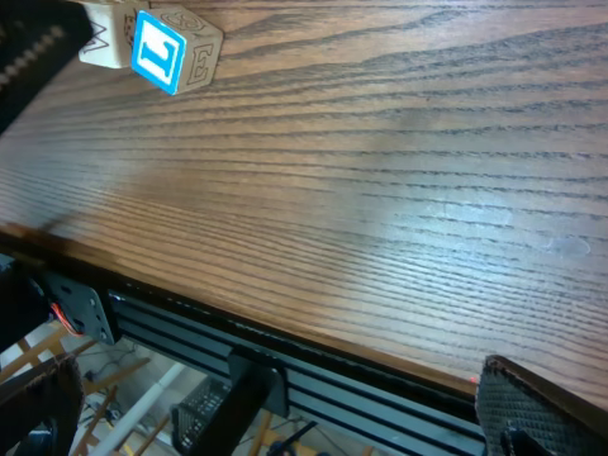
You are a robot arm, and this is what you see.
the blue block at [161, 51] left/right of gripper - Left.
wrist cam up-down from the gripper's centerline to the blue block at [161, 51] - 7 centimetres up.
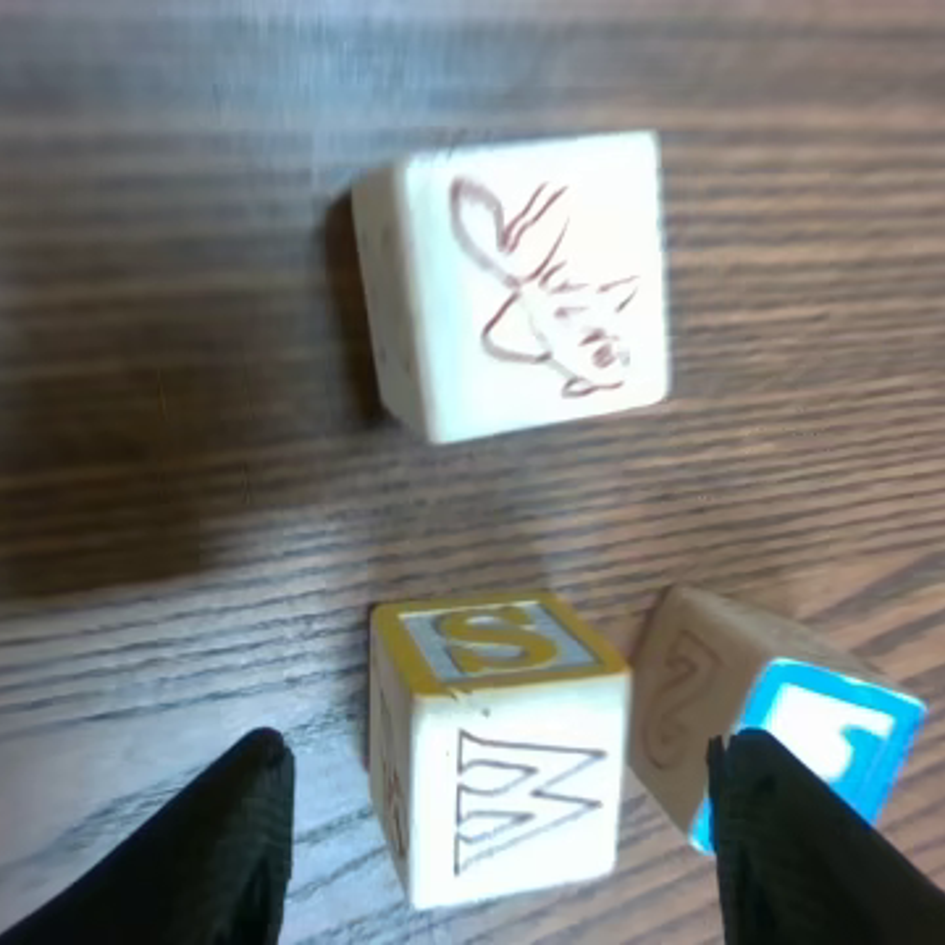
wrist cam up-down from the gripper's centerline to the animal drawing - 5 centimetres up.
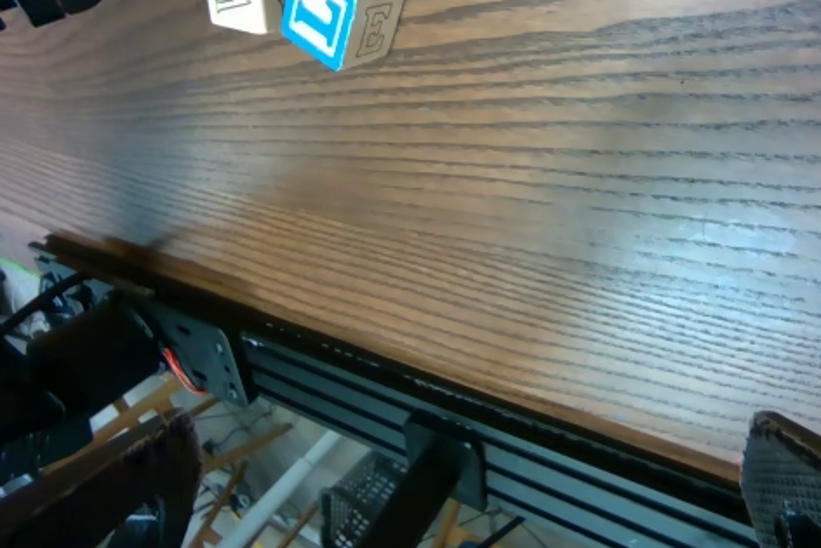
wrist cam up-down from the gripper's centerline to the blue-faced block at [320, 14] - 6 centimetres up.
